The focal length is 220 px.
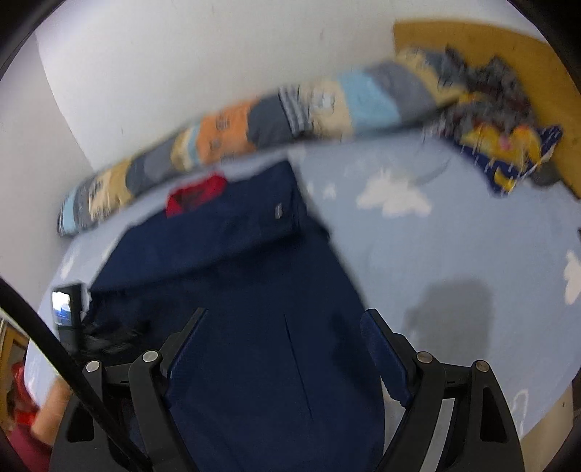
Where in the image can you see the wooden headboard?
(545, 73)

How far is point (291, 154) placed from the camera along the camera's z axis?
53.4 centimetres

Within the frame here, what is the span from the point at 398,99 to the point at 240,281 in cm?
56.3

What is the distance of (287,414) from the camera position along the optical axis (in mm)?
180

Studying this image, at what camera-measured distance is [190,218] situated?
43.3cm

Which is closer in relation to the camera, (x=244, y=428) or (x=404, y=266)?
(x=244, y=428)

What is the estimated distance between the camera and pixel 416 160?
1.263ft

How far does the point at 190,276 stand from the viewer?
33.5 cm

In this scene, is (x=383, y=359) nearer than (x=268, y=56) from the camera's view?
Yes

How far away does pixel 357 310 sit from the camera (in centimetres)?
22.5

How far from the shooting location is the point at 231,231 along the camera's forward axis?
1.226ft

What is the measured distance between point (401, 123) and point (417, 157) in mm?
148

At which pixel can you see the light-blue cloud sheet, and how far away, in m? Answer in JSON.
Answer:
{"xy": [454, 236], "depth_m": 0.246}

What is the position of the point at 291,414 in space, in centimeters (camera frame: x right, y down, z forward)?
(0.5, 16.5, 17.8)

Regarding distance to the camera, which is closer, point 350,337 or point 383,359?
point 383,359

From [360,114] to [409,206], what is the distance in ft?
1.06

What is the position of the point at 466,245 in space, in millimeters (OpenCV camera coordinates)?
(244, -4, 230)

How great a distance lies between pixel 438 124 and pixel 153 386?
70.2 centimetres

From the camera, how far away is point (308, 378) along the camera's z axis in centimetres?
20.0
